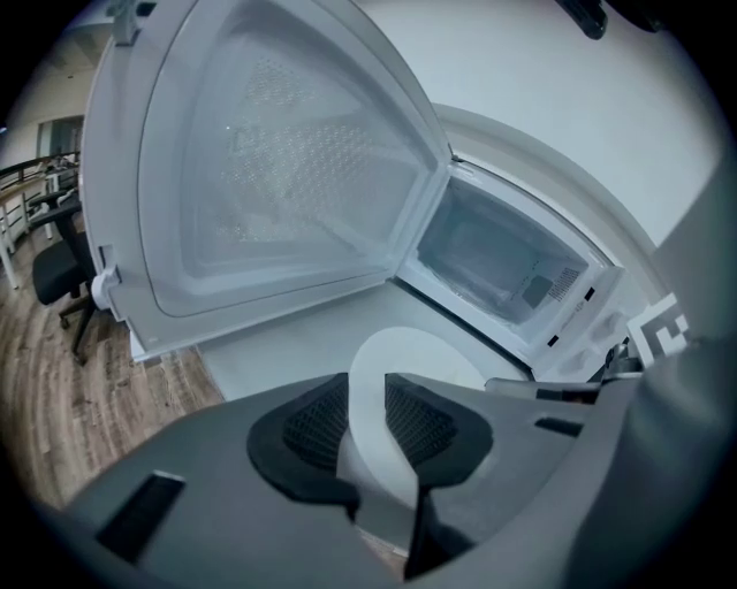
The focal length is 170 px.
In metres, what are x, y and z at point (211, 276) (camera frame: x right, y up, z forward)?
(-0.100, 0.010, 0.088)

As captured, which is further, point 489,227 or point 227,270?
point 489,227

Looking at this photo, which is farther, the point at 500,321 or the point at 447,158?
the point at 500,321

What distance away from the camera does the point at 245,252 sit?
4.00 inches

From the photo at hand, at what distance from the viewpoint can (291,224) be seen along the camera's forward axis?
0.390 ft

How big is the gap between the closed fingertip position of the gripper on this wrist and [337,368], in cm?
5.0

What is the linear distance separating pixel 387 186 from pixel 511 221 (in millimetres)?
378

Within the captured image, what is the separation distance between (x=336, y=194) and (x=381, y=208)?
7.4cm

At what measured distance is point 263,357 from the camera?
0.413ft

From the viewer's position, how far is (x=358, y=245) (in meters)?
0.202

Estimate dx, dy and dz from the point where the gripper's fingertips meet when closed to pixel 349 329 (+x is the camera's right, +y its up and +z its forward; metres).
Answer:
(-0.030, 0.011, 0.081)

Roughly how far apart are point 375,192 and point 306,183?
0.083m

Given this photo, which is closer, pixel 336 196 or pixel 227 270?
pixel 227 270

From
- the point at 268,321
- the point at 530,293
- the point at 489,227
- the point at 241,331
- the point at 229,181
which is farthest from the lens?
the point at 489,227

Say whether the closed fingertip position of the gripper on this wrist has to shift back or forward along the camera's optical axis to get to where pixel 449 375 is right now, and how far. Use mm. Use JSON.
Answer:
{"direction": "forward", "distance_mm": 33}

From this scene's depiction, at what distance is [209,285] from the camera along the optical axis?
89mm

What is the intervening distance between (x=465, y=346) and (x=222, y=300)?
0.315 meters

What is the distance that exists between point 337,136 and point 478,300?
36.2 centimetres

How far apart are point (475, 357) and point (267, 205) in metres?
0.319

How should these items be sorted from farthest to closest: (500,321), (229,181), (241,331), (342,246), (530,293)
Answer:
(530,293)
(500,321)
(342,246)
(241,331)
(229,181)

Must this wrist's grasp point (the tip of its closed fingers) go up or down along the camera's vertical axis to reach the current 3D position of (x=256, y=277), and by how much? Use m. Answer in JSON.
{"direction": "up", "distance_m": 0.064}

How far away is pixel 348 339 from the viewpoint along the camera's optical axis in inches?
6.98

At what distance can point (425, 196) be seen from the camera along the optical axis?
0.236 m

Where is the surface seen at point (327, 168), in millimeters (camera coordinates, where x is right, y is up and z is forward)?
(-30, 91, 111)

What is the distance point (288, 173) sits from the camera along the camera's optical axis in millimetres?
92

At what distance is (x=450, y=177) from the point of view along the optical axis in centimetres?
24.3

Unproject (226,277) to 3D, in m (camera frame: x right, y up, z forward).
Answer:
(-0.096, 0.010, 0.098)
